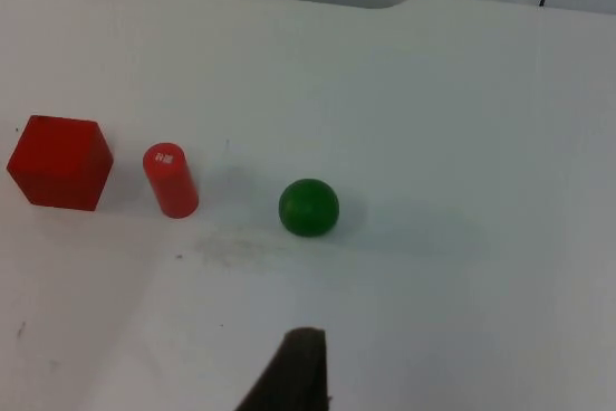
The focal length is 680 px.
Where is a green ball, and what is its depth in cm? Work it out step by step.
Location: (307, 207)
Edge pixels: (278, 208), (338, 208)
Size in the image = 338 - 278 = 60 px
Real size: about 4.4 cm
Depth = focal length * real size / size in the image = 680 * 4.4 / 60 = 49.9 cm
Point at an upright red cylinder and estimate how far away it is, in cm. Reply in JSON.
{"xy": [169, 181], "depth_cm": 47.7}
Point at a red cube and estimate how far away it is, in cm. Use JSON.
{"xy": [60, 162], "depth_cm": 48.4}
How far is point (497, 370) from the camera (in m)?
0.46
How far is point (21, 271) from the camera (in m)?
0.49
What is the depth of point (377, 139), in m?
0.57
